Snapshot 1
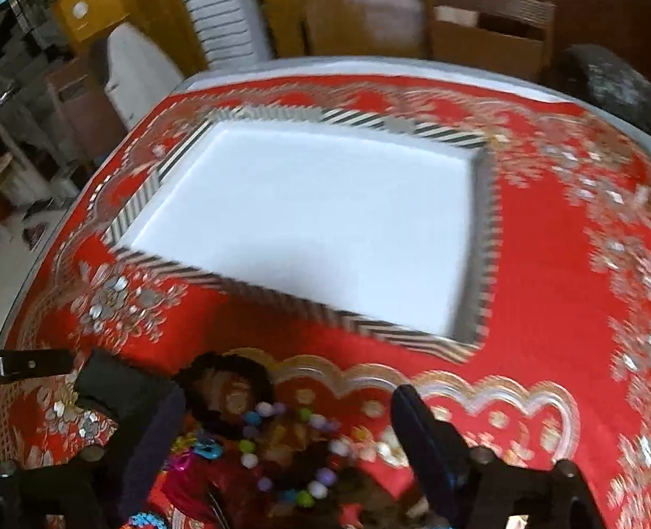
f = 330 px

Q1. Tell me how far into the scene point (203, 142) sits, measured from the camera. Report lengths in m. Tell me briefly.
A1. It's 0.376 meters away.

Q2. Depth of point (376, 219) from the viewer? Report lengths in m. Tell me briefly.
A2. Somewhere near 0.283 meters.

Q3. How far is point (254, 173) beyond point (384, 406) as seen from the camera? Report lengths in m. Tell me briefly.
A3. Looks like 0.140 meters.

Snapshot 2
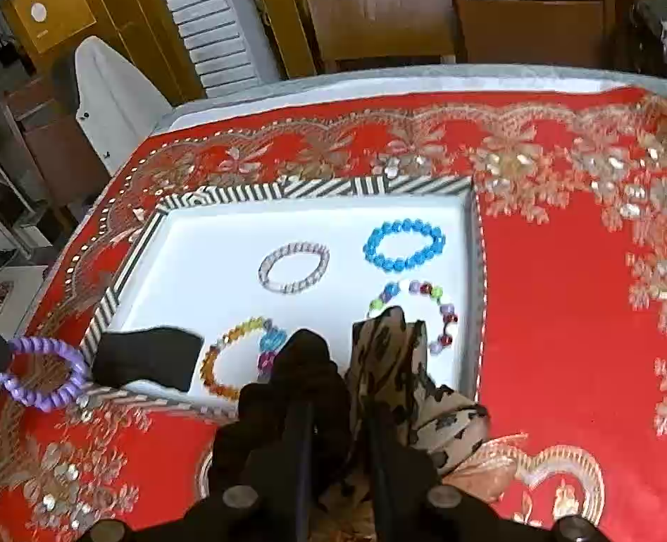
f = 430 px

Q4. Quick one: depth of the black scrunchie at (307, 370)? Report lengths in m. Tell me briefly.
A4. The camera is 0.138 meters from the black scrunchie at (307, 370).

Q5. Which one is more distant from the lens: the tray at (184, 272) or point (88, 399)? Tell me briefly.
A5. It's the tray at (184, 272).

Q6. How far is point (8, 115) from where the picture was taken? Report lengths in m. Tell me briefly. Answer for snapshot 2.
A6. About 0.938 meters.

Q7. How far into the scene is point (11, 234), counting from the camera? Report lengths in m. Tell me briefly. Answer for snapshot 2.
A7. Roughly 1.954 meters from the viewpoint.

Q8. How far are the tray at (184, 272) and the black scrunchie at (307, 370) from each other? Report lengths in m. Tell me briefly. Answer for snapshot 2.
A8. Close to 0.314 meters.

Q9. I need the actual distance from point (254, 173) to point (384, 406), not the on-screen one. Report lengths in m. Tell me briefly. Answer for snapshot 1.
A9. Roughly 0.262 meters.

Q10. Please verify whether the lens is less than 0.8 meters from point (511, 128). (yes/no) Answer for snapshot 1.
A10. Yes

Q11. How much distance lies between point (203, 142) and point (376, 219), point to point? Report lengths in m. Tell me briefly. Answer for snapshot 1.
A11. roughly 0.246 meters

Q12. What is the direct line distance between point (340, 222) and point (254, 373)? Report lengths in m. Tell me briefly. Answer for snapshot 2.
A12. Looks like 0.165 meters.

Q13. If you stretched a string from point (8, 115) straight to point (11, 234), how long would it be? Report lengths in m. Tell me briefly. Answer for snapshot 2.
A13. Straight line: 1.365 meters.

